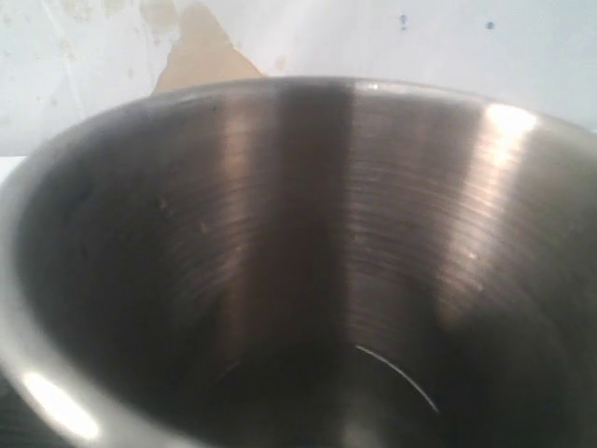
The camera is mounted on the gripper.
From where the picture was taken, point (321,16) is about 33.6 centimetres away.
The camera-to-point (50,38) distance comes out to 30.9 centimetres.
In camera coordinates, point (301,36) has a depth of 34.1 centimetres.
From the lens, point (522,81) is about 39.4 centimetres away.
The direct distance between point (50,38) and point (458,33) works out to 29.6 centimetres.
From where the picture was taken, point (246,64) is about 34.3 centimetres away.
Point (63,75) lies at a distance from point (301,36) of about 17.0 centimetres.
